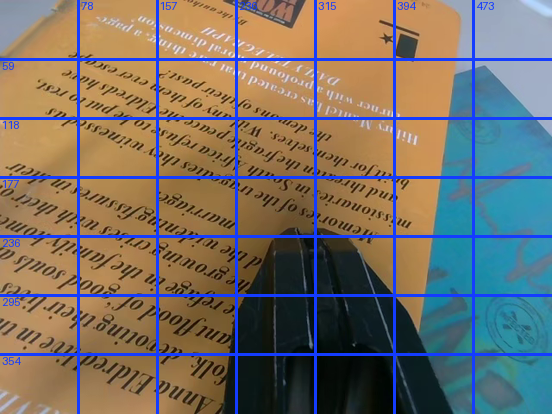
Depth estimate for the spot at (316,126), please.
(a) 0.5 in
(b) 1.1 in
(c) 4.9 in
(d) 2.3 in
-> c
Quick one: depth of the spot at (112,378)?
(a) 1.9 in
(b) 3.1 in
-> b
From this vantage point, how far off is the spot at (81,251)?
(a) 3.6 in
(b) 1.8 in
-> a
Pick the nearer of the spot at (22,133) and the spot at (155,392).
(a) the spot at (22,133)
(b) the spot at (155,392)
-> b
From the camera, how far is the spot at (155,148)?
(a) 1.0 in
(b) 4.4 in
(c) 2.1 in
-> b
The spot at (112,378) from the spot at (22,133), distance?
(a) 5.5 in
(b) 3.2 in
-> b
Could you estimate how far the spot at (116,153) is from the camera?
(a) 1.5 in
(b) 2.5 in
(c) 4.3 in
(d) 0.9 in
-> c
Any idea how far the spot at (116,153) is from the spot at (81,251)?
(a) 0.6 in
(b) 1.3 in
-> b
